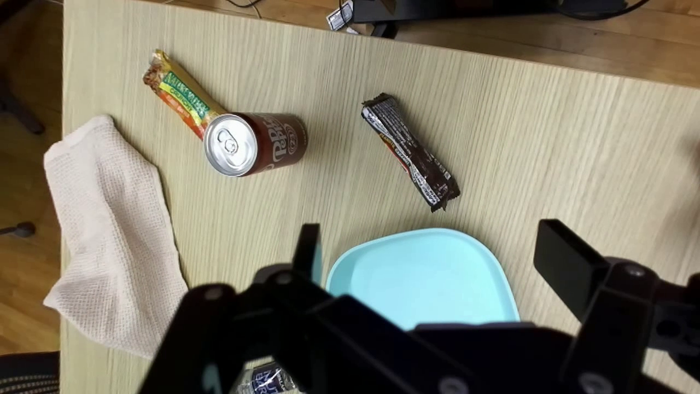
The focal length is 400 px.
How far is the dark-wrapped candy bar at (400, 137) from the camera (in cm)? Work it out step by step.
True span ~ 12.1 cm
Edge pixels: (372, 99), (448, 201)
Span in pixels = sqrt((448 - 372)**2 + (201 - 99)**2) = 127 px
Depth = focal length * true span / span in pixels = 400 * 12.1 / 127 = 38.1 cm
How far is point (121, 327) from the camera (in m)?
0.492
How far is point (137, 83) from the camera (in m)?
0.487
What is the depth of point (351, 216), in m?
0.433
